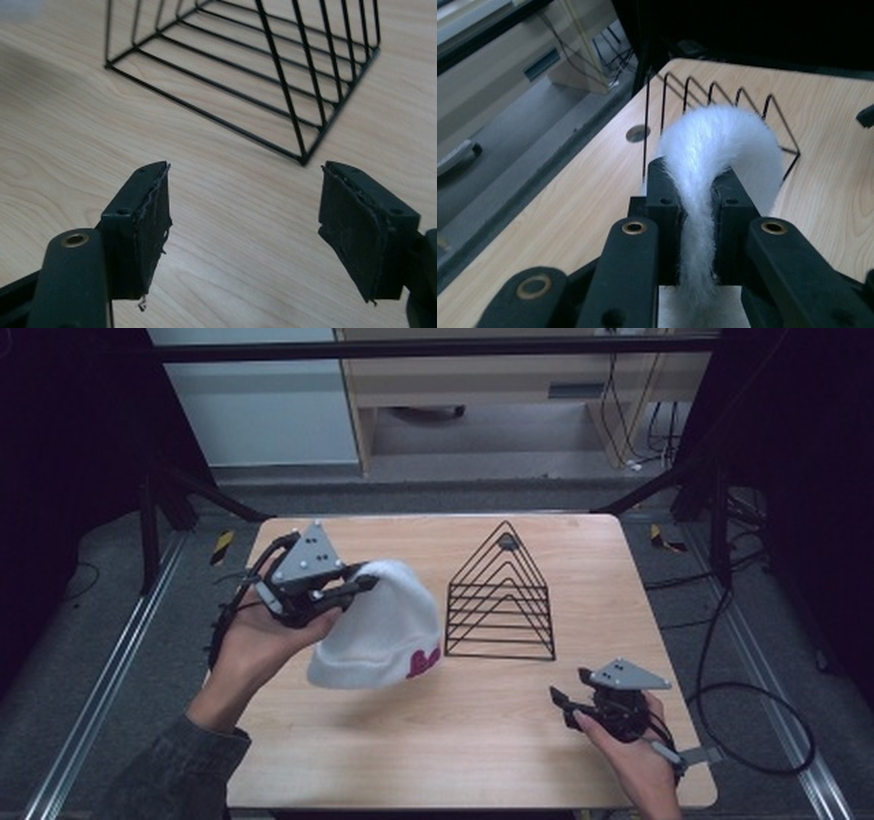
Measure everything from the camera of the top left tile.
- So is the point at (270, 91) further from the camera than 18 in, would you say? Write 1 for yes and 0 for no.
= 0
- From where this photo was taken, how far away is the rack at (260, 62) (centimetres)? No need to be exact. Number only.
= 26
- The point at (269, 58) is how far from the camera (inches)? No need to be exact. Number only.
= 10
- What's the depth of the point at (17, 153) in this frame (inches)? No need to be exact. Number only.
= 8
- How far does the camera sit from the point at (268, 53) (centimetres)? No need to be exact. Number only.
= 27
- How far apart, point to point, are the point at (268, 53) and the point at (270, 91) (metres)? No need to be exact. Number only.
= 0.05
